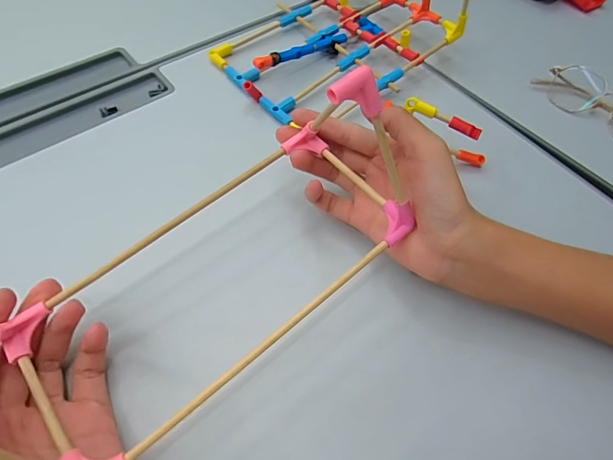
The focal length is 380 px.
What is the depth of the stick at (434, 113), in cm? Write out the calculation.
Opposite edges: (405, 102), (479, 137)
Physical size ≈ 6.5 cm
Size in pixels = √((479 - 405)² + (137 - 102)²) = 82 px
Distance = focal length · physical size / size in pixels = 380 · 6.5 / 82 = 30.1 cm
